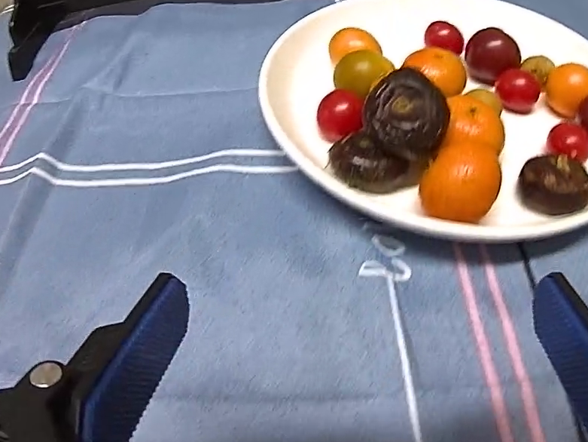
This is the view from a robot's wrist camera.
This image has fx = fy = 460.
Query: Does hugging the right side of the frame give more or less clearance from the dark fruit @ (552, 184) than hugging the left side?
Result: less
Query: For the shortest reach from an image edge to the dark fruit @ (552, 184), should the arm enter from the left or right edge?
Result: right
